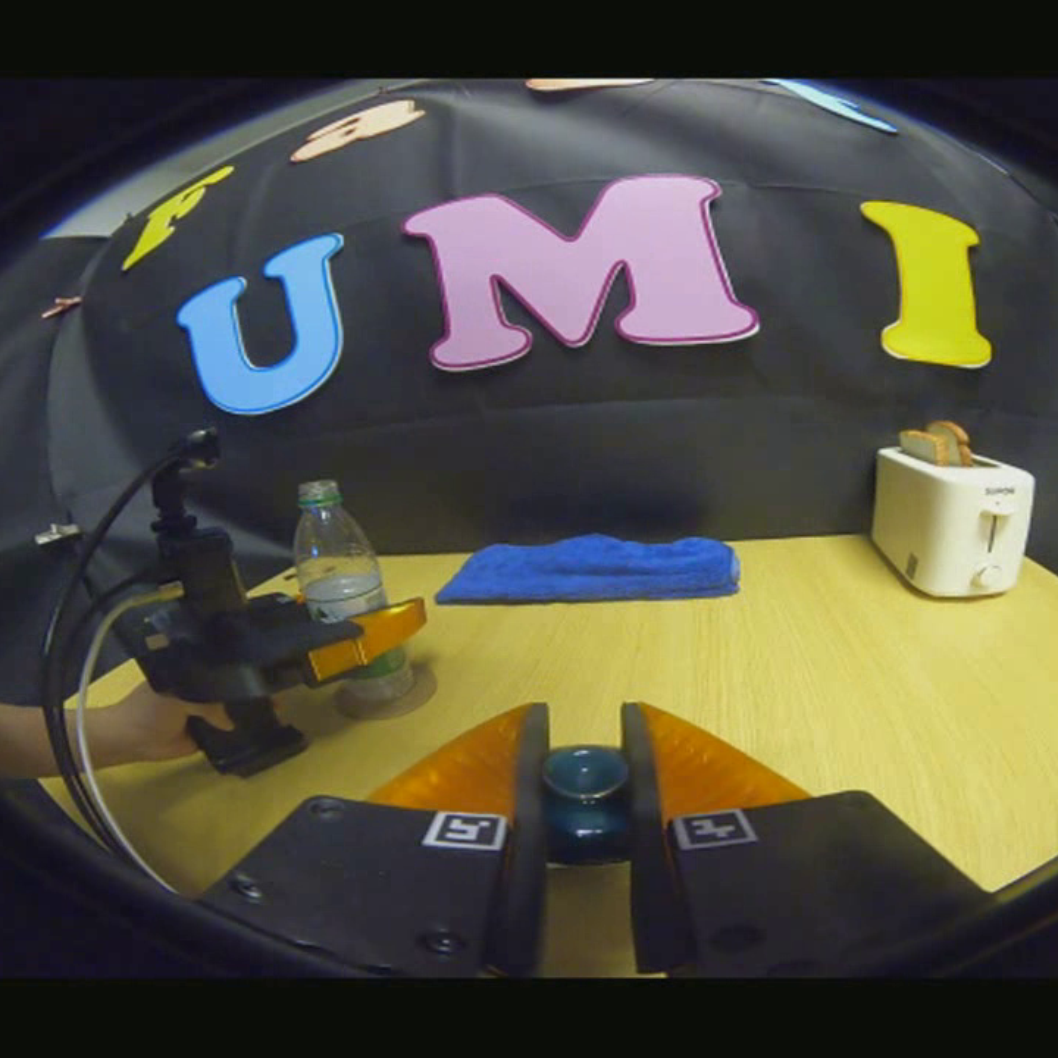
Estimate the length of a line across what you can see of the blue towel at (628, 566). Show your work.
Actual size ≈ 33.9 cm
Endpoints: (458, 571), (739, 564)
Size in the image = √((739 - 458)² + (571 - 564)²) = 281 px
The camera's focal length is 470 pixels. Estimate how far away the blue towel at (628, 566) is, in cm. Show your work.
Distance = focal length × actual size / size in the image = 470 × 33.9 / 281 = 56.7 cm
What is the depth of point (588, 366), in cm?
50.2
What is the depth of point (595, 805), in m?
0.094
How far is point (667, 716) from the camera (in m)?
0.131
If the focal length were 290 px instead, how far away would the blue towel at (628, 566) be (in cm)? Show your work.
Distance = focal length × actual size / size in the image = 290 × 33.9 / 281 = 35.0 cm
